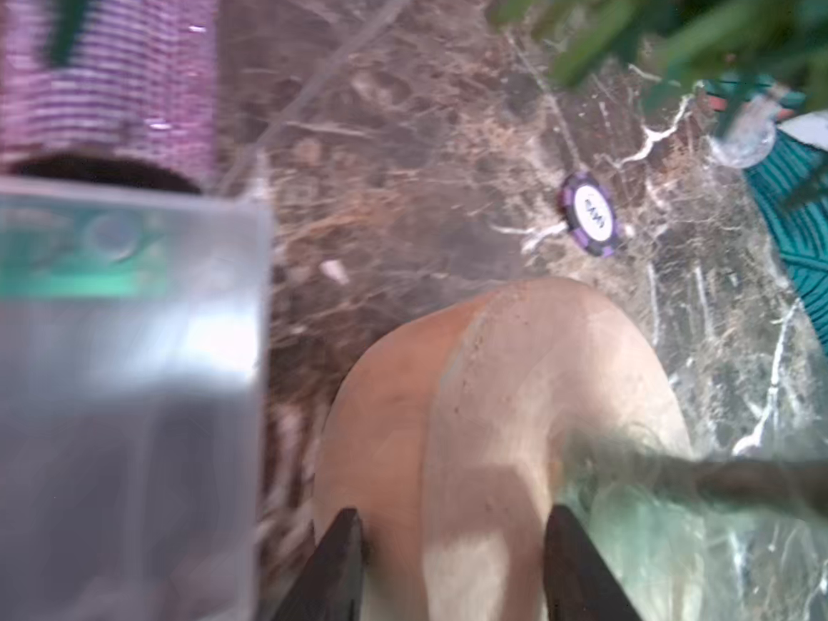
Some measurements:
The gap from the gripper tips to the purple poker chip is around 16.4 cm.
